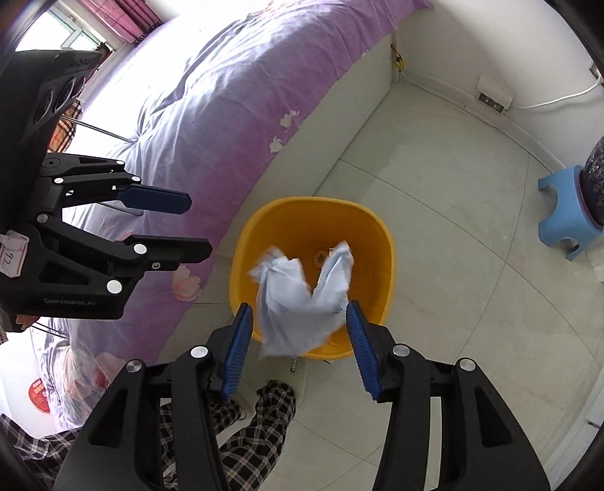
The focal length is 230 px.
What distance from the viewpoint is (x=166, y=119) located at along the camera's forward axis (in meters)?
0.305

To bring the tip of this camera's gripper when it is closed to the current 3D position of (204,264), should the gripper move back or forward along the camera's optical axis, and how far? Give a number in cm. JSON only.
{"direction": "forward", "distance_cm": 22.2}

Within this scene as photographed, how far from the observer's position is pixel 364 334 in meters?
0.091

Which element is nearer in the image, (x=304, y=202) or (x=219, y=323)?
(x=304, y=202)

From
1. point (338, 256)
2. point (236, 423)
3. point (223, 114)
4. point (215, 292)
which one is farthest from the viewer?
point (236, 423)

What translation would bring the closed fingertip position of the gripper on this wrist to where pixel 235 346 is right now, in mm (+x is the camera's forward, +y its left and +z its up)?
(-44, 27, -3)

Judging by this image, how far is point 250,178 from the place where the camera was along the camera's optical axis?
0.356m

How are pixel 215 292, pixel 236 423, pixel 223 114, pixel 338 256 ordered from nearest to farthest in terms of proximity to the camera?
pixel 338 256 < pixel 223 114 < pixel 215 292 < pixel 236 423

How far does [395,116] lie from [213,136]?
0.722m

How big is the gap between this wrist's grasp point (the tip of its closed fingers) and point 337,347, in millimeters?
198

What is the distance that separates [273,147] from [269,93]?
9.5cm

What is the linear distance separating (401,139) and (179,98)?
688 millimetres

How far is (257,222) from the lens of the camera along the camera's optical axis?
330 mm

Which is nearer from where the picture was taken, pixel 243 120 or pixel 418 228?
pixel 243 120

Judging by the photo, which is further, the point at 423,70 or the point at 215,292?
the point at 423,70

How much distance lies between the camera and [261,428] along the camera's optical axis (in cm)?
36.2

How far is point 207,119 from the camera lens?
0.891 feet

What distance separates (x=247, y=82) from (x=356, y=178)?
0.498 m

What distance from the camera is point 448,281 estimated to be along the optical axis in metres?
0.566

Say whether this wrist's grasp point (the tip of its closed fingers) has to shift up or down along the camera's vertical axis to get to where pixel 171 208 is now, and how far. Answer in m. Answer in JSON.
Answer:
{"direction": "up", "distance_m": 0.067}

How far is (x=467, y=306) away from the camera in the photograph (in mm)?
532

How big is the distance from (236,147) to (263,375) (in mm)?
636

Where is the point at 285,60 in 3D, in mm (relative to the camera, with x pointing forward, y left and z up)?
(283, 26, 301)

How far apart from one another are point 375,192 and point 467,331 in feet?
1.671

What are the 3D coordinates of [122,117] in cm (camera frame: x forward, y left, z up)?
(46.4, 55.0, 40.2)

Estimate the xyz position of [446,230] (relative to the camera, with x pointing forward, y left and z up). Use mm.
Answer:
(596, -433, 54)

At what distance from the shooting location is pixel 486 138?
0.603 meters
